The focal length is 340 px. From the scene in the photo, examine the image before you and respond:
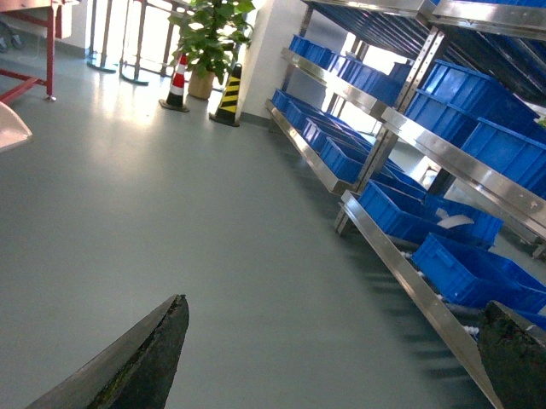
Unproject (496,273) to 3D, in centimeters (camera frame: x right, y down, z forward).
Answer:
(113.8, 33.0, 178.2)

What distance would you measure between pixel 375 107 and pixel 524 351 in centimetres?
216.7

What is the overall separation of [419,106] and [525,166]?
686 mm

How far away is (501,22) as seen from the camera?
135.4cm

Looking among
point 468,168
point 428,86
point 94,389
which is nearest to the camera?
point 94,389

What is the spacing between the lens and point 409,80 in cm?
198.1

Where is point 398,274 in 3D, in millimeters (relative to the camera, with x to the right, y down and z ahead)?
(580, 311, 1669)

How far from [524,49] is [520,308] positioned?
127.4 cm

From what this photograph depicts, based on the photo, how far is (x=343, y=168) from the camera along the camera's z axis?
234.5 cm

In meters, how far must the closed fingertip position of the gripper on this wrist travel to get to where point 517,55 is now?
2.111

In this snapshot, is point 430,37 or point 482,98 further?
point 430,37

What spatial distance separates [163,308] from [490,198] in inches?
55.91

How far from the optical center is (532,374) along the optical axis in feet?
0.246

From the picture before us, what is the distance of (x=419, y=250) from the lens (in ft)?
5.634

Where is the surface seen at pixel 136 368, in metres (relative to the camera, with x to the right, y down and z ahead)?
(-0.032, 0.034, 0.074)

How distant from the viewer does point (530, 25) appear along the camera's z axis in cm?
124.9

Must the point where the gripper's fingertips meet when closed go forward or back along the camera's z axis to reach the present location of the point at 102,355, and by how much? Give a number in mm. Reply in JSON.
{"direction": "back", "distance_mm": 29}

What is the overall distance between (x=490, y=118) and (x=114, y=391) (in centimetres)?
188.2

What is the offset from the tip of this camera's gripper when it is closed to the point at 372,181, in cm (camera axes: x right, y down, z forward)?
(54.2, -20.7, 194.7)

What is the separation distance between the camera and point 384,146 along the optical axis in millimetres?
2140

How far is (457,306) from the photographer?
1.503m

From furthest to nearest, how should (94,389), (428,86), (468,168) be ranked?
(428,86), (468,168), (94,389)

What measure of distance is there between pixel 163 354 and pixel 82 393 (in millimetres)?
22

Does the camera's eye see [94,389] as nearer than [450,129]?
Yes

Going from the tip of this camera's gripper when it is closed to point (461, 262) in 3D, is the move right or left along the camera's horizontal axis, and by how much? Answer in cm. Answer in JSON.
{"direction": "right", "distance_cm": 100.6}

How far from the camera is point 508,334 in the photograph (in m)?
0.081

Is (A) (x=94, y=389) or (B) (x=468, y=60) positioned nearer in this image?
(A) (x=94, y=389)
